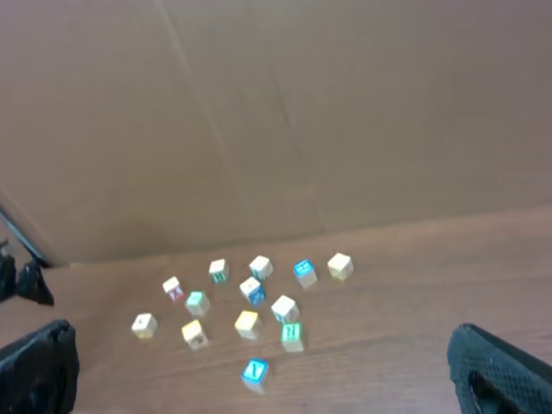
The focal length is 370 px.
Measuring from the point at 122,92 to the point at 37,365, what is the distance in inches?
27.08

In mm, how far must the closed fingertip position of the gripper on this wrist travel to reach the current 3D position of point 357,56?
548

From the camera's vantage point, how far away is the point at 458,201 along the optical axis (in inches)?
26.46

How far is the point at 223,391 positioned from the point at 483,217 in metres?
0.52

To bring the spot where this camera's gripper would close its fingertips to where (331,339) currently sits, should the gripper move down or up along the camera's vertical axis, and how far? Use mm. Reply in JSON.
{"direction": "down", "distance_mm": 164}

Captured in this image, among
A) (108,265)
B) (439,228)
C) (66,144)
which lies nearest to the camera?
(439,228)

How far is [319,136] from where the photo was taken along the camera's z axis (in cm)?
65.0

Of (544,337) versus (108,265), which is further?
(108,265)

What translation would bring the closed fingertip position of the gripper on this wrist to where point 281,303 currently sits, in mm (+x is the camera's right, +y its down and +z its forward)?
(10, 122, 513)

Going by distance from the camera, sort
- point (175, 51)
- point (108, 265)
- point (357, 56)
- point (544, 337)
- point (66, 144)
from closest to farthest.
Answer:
point (544, 337) → point (357, 56) → point (175, 51) → point (66, 144) → point (108, 265)

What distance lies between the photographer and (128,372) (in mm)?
633

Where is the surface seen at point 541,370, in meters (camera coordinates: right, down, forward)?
(0.049, 0.030, 0.069)

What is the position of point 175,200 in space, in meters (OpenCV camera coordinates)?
(-0.219, -0.014, 0.808)

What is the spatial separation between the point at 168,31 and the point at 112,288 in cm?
57.4

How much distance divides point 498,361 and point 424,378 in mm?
457

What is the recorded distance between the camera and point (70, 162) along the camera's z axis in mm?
816

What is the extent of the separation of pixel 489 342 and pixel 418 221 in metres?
0.67

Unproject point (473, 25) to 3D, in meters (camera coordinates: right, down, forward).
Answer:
(0.271, -0.249, 0.511)

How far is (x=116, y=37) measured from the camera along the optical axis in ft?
2.02

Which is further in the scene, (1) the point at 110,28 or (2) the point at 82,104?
(2) the point at 82,104

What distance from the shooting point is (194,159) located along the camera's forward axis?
0.73 m

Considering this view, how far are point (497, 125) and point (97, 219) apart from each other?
2.834 ft

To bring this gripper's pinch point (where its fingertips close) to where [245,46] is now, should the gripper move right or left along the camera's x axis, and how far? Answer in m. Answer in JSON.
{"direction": "left", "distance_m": 0.047}

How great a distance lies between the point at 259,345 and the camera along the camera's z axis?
1.942 ft

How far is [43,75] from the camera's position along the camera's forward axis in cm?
69.2

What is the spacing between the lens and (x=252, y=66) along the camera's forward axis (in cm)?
59.9
